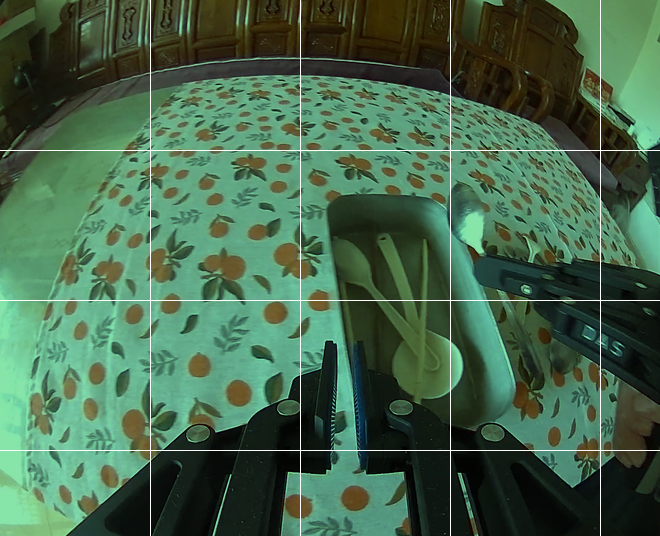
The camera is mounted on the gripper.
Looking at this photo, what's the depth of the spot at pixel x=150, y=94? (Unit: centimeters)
51.1 cm

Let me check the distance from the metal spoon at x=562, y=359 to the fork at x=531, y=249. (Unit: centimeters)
14.0 cm

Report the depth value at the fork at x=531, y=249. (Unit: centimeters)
30.0 cm

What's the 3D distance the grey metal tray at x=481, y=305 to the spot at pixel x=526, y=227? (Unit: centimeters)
22.5 cm

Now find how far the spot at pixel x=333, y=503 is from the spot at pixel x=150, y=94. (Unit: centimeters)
80.5 cm

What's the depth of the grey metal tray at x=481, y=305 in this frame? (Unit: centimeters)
21.7 cm

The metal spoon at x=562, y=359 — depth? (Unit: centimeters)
23.3 cm

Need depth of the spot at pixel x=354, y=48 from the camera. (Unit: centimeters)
99.1 cm

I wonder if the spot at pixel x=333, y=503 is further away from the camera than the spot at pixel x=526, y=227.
No

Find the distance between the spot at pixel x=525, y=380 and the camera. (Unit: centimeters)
22.7 cm

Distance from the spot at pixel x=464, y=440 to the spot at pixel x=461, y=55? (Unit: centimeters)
137.6 cm

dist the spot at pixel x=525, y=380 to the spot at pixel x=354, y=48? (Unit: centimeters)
129.5 cm

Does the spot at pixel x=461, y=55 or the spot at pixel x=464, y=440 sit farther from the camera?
The spot at pixel x=461, y=55

